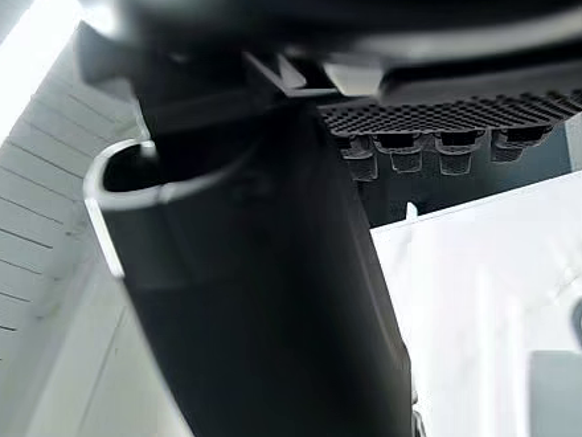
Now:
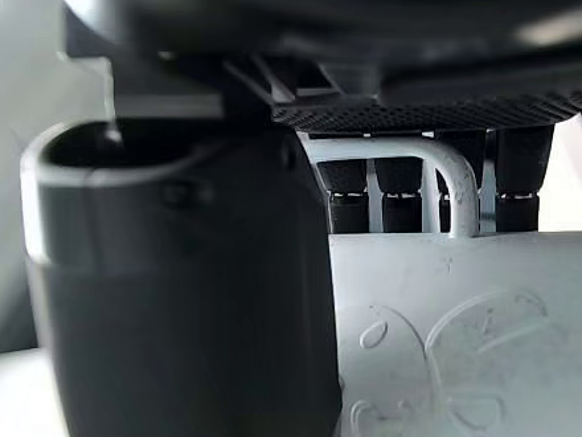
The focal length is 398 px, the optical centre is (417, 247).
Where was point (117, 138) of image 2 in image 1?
on the gripper
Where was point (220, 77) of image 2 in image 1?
on the gripper
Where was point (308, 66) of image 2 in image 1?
on the gripper
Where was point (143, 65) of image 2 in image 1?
on the gripper
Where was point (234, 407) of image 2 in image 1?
on the gripper
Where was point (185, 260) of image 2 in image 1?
on the gripper
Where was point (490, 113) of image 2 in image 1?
on the gripper
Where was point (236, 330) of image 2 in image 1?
on the gripper
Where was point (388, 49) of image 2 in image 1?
on the gripper
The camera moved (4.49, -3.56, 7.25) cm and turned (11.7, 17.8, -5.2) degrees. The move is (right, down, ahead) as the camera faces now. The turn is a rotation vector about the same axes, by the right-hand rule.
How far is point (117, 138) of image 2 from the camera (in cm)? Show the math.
Same point in image 1: it moves with the camera, so can't triangulate
Depth ≈ 4.6 cm
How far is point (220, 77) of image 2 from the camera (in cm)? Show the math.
Same point in image 1: it moves with the camera, so can't triangulate
Depth ≈ 4.9 cm
